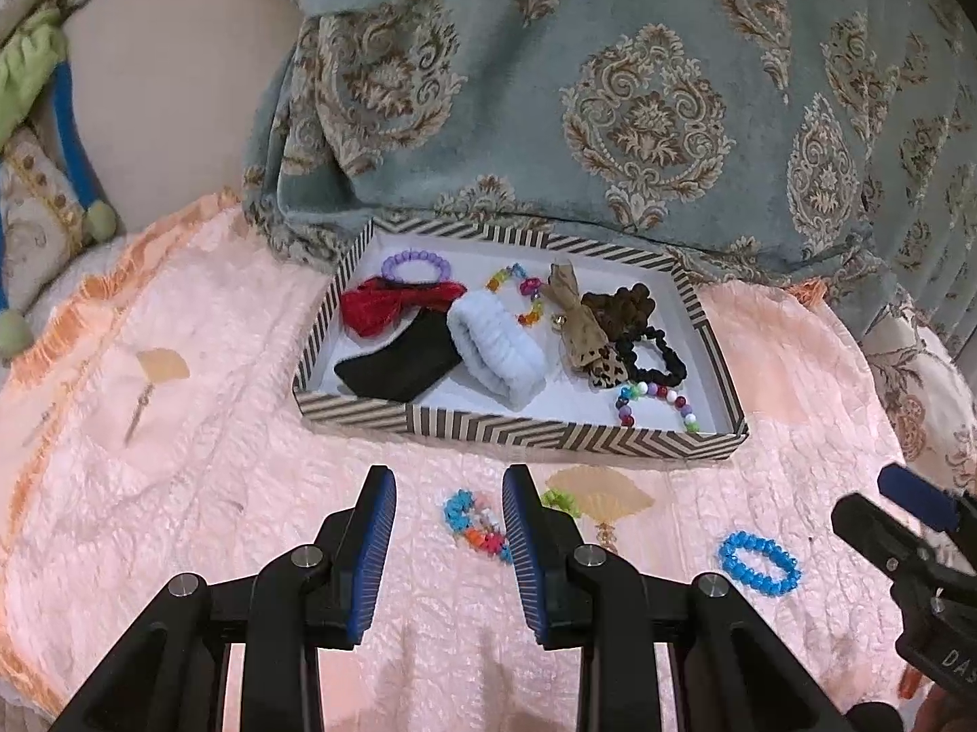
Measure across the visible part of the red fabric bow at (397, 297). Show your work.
Real size ≈ 8.9 cm
Endpoints: (342, 319), (440, 281)
Apparent size = √((440 - 342)² + (319 - 281)²) = 105 px
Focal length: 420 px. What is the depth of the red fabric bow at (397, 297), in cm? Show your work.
Distance from the camera = focal length · real size / apparent size = 420 · 8.9 / 105 = 35.6 cm
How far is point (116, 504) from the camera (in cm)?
21.5
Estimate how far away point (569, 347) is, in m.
0.326
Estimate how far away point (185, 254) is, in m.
0.408
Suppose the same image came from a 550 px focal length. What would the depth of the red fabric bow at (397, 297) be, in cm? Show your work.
Distance from the camera = focal length · real size / apparent size = 550 · 8.9 / 105 = 46.6 cm
